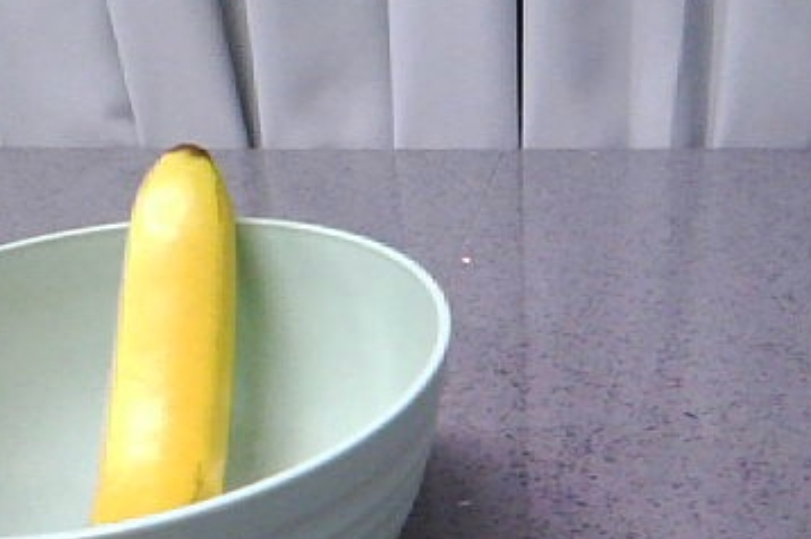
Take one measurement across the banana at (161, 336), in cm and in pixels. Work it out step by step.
Actual size: about 3.7 cm
Endpoints: (119, 331), (234, 346)
Size in pixels = sqrt((234 - 119)^2 + (346 - 331)^2) = 116 px
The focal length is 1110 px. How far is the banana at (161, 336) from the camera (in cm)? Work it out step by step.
Depth = focal length * actual size / size in pixels = 1110 * 3.7 / 116 = 35.4 cm
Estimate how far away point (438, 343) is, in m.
0.31
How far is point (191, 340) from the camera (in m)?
0.36
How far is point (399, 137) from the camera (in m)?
0.80
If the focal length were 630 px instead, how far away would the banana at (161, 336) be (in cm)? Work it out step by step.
Depth = focal length * actual size / size in pixels = 630 * 3.7 / 116 = 20.1 cm
